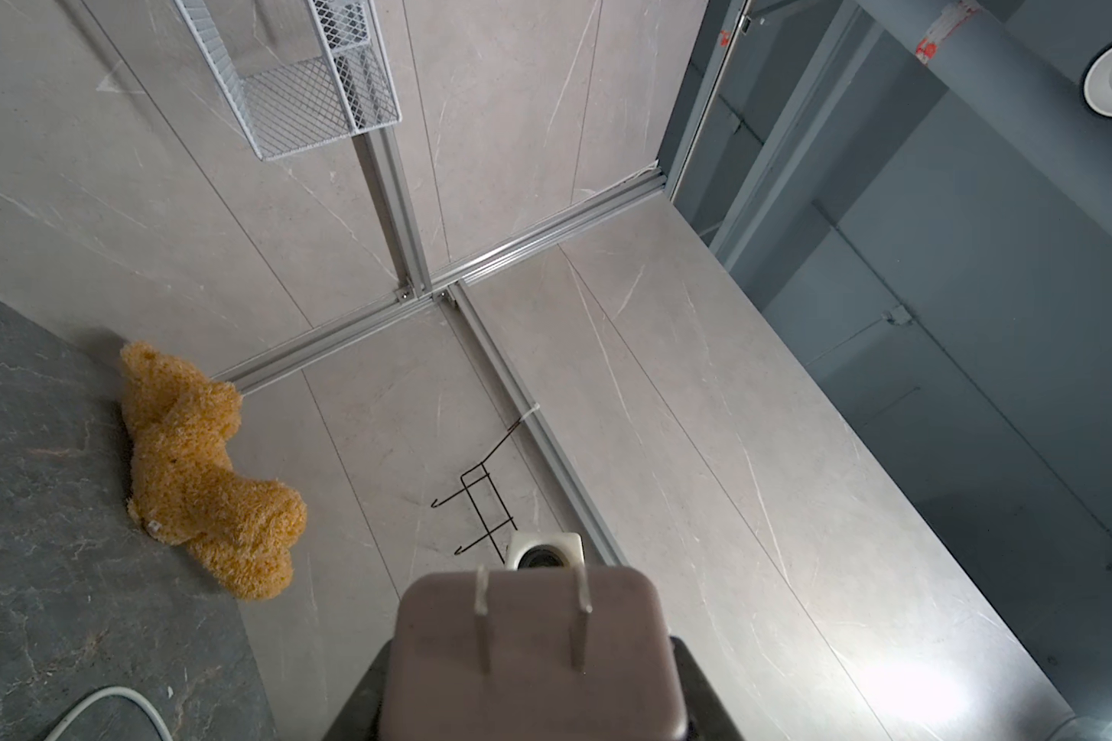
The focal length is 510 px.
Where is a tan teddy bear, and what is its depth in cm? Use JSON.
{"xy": [238, 518], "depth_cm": 51.1}
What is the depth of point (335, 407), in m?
0.841
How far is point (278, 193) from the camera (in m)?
0.615
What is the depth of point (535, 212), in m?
0.912
